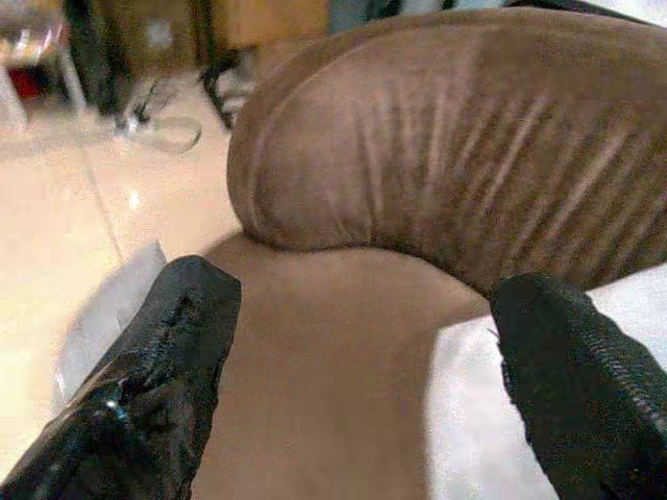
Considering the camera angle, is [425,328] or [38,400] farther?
[38,400]

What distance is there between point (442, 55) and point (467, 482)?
496 mm

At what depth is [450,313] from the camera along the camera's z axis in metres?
0.58

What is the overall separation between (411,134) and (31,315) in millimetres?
920

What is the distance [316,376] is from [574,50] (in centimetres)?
49.9

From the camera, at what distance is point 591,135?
19.61 inches

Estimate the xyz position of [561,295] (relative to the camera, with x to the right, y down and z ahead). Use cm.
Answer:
(4.4, 1.0, 8.2)

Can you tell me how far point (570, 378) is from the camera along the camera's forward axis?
0.07m

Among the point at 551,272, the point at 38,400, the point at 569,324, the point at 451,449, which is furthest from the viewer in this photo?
the point at 38,400

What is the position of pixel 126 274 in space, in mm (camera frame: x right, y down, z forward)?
(-305, 42, 622)

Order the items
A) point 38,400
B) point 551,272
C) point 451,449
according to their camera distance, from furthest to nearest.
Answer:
point 38,400, point 551,272, point 451,449

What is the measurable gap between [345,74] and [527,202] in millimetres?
287

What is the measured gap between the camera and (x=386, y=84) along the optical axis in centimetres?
56.1

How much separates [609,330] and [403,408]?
430 mm

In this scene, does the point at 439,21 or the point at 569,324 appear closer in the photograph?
the point at 569,324

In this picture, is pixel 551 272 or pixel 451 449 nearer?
pixel 451 449

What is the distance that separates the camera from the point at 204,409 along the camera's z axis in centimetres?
7.3

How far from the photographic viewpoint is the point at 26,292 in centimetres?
99.2

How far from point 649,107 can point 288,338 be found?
0.49 meters

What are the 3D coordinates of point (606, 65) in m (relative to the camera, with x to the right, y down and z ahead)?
(0.319, -0.212, 0.497)

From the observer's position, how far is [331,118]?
0.56 meters

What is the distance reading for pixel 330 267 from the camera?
62.7cm

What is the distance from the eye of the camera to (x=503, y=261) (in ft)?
1.89
